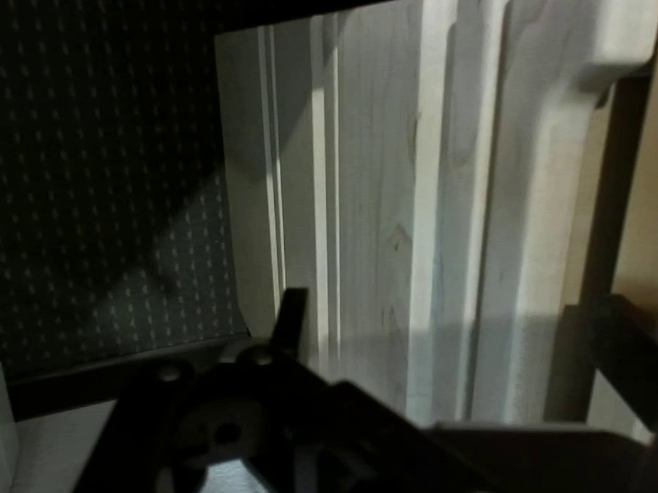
Q1. Give me the depth of the top drawer at <540, 259>. Report lengths in meters.
A1. About 0.167m from the camera.

Q2. Determine whether the point at <636, 246> is located at a distance greater than 0.094m from the camera. Yes or no?
A2. yes

Q3. Compare the depth of the point at <251, 82> and the point at <627, 183>; which is closer to the camera?
A3. The point at <627, 183> sits closer.

Q4. At what distance from the camera does the point at <494, 183> appear? Report lengths in meters.
A4. About 0.177m.

Q5. Depth comparison between the point at <406, 259> and the point at <253, 236>: which is farther?
A5. The point at <253, 236> is further away.

Q6. Where along the depth axis is the point at <391, 290>, counting from the camera? Report lengths in meters.
A6. The camera is 0.272m from the point at <391, 290>.

Q7. what's the real distance the point at <636, 246> to the top drawer at <540, 259>
Report lengths in meters.
A7. About 0.029m apart.

Q8. How far apart are the point at <253, 236> and the point at <627, 183> in real space, point to point? Report lengths in meters.
A8. 0.497m or so.

